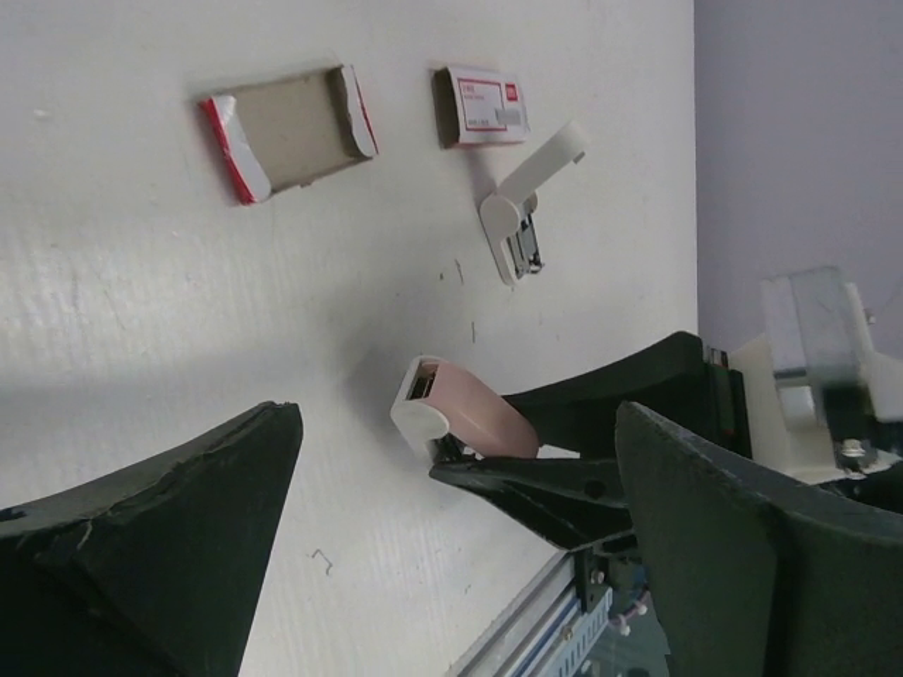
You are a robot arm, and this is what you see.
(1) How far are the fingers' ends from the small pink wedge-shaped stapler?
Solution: 78 millimetres.
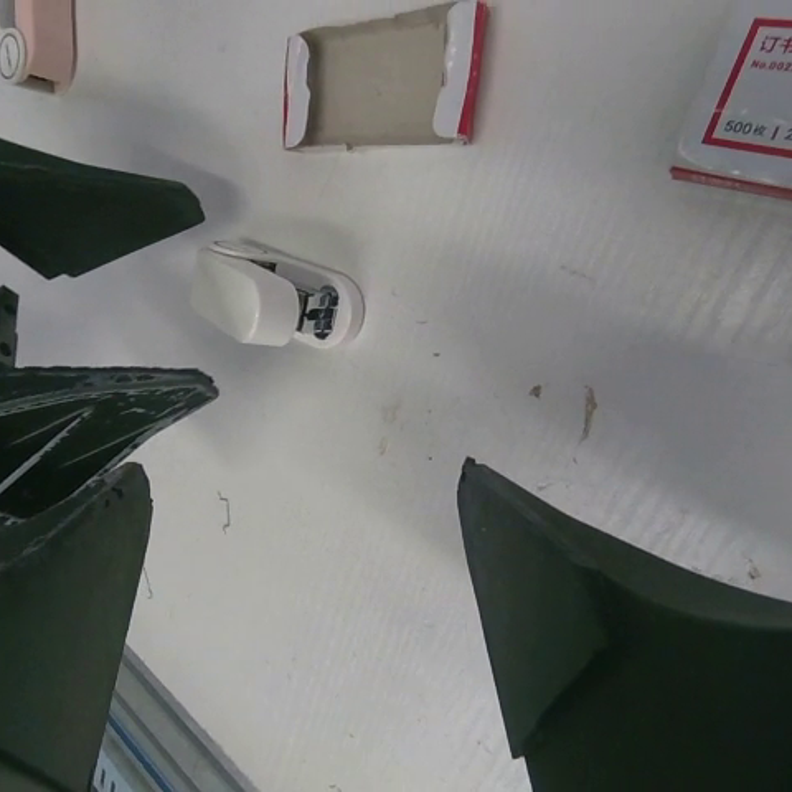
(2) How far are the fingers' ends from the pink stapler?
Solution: 281 millimetres.
